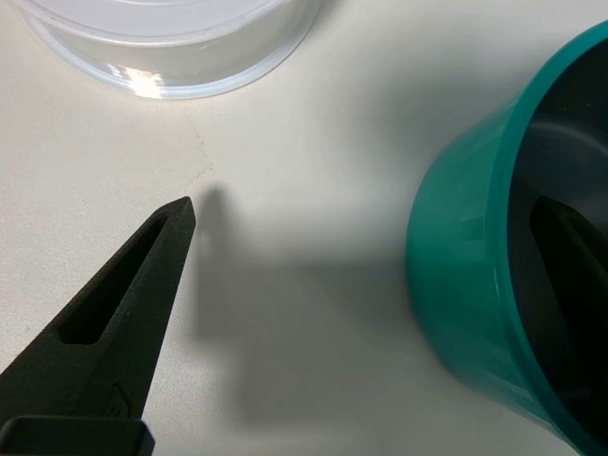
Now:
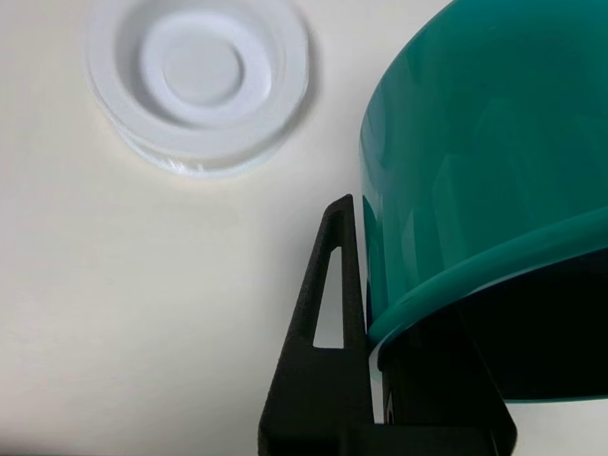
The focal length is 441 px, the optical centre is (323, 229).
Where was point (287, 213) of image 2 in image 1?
[299, 161]
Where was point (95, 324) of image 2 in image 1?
out of view
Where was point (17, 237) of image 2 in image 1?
out of view
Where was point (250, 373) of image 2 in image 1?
[222, 415]
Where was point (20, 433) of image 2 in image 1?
out of view
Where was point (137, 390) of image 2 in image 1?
hidden
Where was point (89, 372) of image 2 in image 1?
out of view
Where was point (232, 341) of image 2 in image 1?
[196, 362]
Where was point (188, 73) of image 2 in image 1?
out of view
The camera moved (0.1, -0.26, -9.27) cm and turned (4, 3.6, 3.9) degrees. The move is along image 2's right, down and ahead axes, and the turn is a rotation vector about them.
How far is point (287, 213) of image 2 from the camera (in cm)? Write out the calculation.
Same point in image 1: (299, 161)
Lens distortion: small
Without the rotation = (299, 161) rotated by (-4, -3.6, -3.9) degrees = (268, 195)
Disparity in x = 268 - 287 = -19 px
Pixels from centre = 268 - 323 = -55 px
Depth = (focal length · move right - pixels from centre · move ahead) / disparity = (441 · 0.1 - (-55) · (-9.27)) / (-19) = (44.1 - 509.85) / (-19) = -465.75 / (-19) = 24.5 cm
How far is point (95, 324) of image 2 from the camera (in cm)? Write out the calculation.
Same point in image 1: out of view, so can't triangulate
Estimated depth ≈ 21.4 cm
